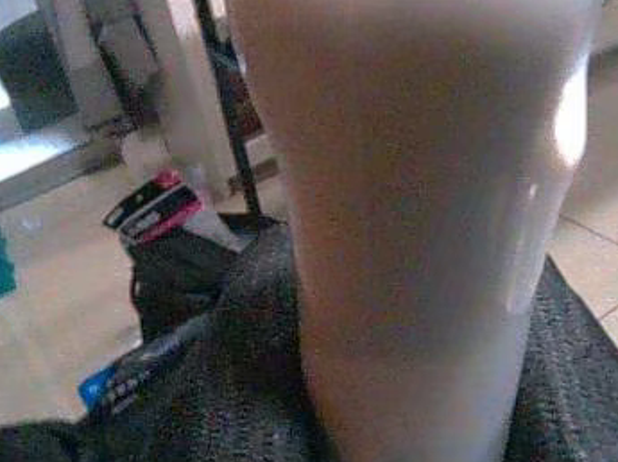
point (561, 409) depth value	6.1 cm
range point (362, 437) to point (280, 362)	1.0 cm
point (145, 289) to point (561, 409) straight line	94.7 cm
